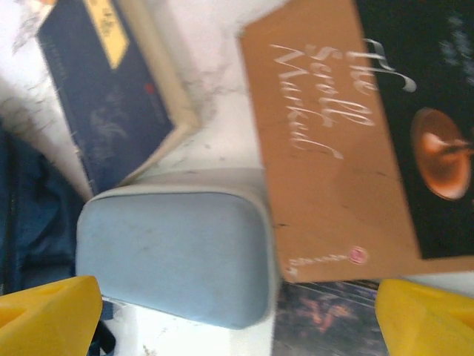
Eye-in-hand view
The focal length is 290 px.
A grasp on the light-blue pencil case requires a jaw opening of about 9.7 centimeters.
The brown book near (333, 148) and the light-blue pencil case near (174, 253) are 10.8 centimeters apart.
